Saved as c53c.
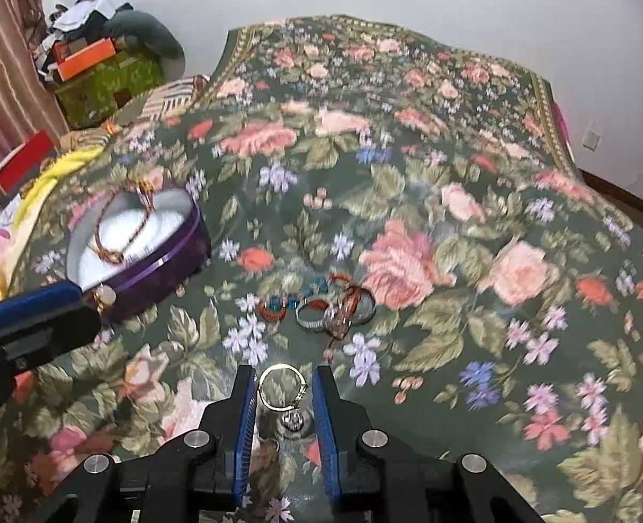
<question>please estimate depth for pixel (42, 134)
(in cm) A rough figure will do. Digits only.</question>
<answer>81</answer>
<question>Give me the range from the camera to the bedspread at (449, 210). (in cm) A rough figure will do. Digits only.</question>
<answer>20</answer>
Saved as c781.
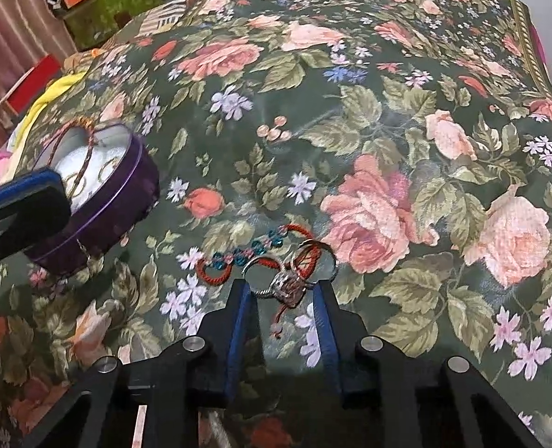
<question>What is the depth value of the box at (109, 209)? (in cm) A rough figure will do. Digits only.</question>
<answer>14</answer>
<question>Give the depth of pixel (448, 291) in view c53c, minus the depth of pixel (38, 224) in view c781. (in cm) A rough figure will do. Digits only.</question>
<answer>9</answer>
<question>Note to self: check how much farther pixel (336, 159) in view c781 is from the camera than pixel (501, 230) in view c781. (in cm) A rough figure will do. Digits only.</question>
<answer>5</answer>
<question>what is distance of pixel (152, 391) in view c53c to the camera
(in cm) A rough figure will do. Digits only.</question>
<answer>14</answer>
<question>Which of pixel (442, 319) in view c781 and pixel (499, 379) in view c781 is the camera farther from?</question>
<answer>pixel (442, 319) in view c781</answer>
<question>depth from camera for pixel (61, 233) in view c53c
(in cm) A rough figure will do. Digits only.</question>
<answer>23</answer>
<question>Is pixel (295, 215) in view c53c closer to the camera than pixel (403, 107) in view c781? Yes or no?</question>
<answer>no</answer>
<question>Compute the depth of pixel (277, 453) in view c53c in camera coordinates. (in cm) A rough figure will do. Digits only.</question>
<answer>13</answer>
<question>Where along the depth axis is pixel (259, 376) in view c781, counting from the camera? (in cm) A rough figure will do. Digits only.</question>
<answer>11</answer>
